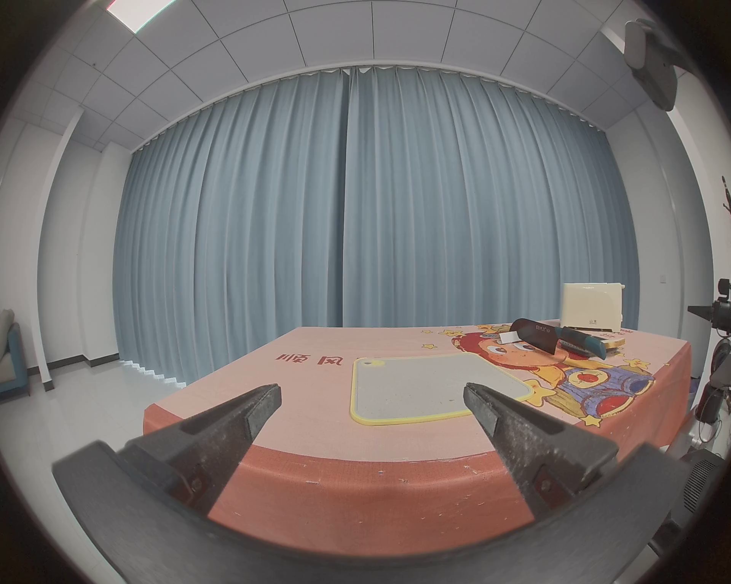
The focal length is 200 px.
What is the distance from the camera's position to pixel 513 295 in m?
1.132

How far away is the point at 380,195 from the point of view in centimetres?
115.2

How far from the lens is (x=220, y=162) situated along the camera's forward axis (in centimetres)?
123.2

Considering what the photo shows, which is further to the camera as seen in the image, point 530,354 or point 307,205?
point 307,205

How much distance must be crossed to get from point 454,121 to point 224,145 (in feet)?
6.111

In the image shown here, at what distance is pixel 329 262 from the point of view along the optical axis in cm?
114.5

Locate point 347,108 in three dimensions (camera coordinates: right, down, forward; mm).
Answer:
(-130, -1419, 1194)

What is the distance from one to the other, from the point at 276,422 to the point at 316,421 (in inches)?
1.80

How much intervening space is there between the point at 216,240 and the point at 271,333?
31.73 inches

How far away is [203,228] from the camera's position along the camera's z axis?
123.6cm

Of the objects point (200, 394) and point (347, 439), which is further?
point (200, 394)

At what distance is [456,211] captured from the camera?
1141 mm

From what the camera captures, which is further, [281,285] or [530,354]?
[281,285]

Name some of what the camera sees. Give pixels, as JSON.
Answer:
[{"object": "knife", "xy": [565, 334]}]

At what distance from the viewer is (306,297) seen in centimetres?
117.6

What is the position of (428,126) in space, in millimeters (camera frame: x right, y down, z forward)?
(464, -1200, 1144)

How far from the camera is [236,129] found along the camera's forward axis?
1.233m

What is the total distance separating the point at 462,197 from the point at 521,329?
1038mm
